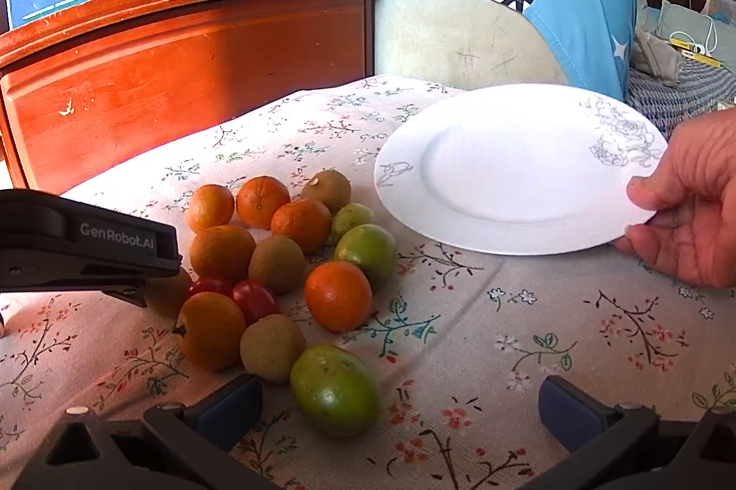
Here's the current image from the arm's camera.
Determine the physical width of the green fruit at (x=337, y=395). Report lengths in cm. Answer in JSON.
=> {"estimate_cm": 2.6}
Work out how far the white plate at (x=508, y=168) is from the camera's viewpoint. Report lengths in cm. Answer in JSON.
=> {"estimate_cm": 26.6}
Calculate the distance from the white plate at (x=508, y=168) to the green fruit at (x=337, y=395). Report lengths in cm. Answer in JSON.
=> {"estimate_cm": 19.6}
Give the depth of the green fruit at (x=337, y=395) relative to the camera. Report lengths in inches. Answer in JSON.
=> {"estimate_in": 5.2}
